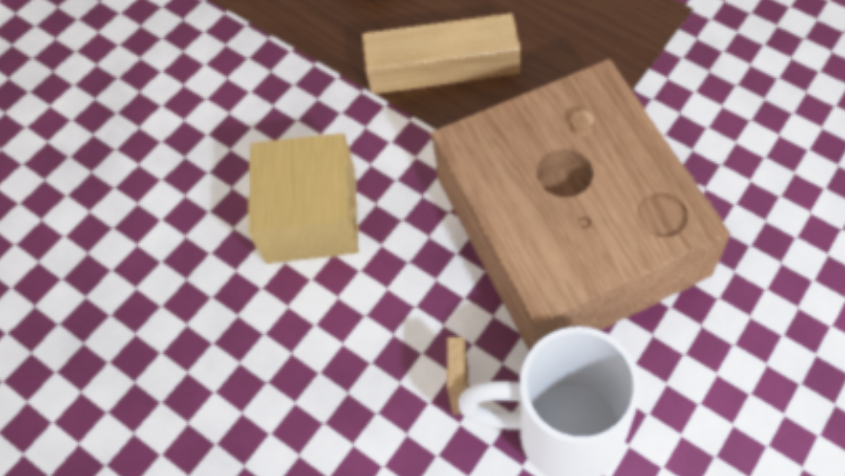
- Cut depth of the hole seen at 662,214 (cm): 0.6
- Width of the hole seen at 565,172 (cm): 3.7
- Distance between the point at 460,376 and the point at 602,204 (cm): 14.3
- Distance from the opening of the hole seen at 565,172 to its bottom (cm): 2.7
